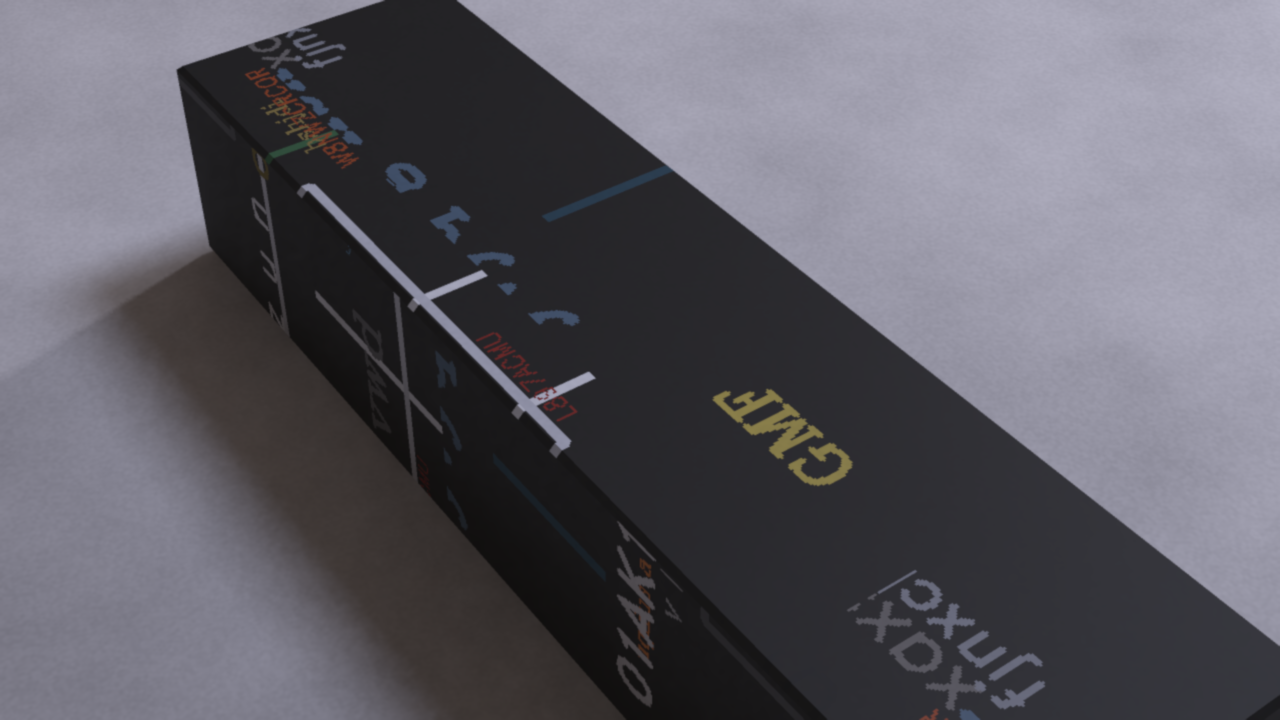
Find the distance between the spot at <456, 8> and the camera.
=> 10.7 in
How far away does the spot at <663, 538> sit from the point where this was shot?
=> 7.3 in
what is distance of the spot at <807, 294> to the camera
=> 8.6 in
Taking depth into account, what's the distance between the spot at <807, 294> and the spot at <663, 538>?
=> 1.8 in
